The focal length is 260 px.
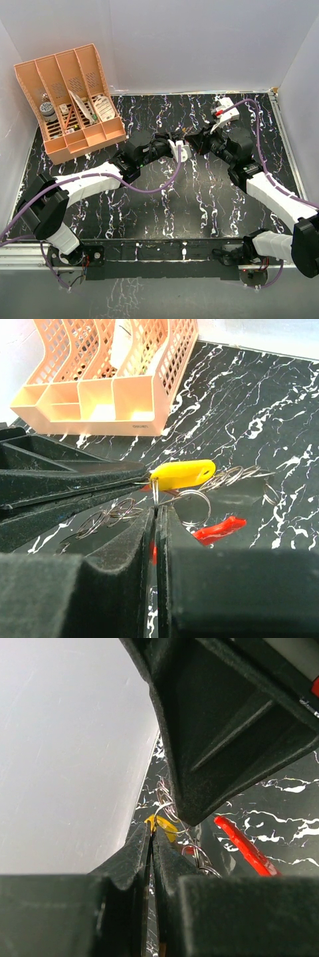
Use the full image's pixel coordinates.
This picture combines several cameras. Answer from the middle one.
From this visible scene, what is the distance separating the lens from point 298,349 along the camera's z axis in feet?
1.577

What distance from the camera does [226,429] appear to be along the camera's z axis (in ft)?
1.455

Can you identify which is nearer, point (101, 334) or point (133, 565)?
point (133, 565)

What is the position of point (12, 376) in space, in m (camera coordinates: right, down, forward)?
(-0.370, -0.259, 0.672)

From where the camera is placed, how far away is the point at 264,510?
1.148 ft

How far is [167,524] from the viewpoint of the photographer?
0.110 m

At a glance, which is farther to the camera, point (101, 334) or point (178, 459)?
point (101, 334)

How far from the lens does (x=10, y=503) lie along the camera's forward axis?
0.118 metres

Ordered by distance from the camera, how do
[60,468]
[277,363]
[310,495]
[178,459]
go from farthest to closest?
[277,363], [178,459], [310,495], [60,468]

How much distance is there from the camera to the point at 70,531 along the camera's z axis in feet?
1.458

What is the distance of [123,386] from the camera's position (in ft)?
1.578

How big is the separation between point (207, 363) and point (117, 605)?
1.908 ft

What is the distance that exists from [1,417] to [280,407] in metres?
0.669

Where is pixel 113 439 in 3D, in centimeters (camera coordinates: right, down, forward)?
(-9.2, -7.9, 52.9)

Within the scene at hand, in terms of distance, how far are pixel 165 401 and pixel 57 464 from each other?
15.18 inches

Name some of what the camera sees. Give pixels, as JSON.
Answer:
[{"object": "red keyring", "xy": [221, 528]}]

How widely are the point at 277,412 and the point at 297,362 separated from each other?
0.415 feet

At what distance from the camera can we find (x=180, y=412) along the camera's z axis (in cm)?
50.4
